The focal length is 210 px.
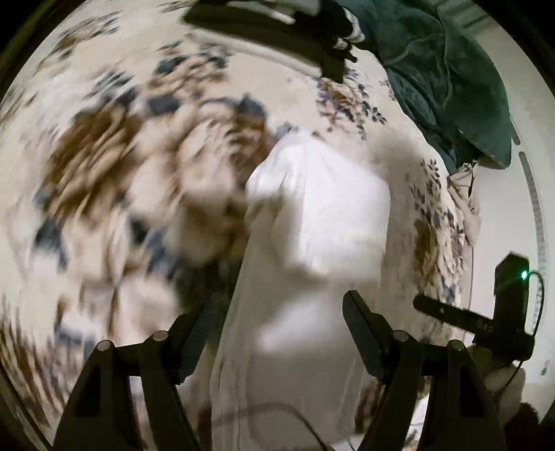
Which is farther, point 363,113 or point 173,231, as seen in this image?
point 363,113

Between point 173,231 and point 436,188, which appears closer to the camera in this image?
point 173,231

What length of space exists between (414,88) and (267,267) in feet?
1.993

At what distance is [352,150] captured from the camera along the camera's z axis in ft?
1.020

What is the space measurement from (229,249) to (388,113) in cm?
43.7

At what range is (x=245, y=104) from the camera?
0.243m

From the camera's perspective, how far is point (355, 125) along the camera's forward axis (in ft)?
1.055

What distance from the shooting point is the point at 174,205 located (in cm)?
20.3

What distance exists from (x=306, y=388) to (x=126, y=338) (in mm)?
233

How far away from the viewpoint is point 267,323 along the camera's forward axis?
225mm

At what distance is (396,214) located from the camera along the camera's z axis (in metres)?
0.339

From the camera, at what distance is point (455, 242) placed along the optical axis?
1.446 feet

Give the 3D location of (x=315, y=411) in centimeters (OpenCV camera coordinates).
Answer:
(5.4, 26.3, 23.0)

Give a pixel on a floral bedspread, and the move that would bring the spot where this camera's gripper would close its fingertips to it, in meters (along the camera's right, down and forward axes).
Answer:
(121, 156), offset (-0.184, -0.126, 0.052)

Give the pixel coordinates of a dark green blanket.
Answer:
(451, 69)

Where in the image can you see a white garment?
(312, 215)

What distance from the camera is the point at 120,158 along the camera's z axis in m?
0.182

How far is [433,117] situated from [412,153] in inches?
7.64

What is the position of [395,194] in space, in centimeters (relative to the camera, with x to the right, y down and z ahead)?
(21.4, -7.4, 34.3)
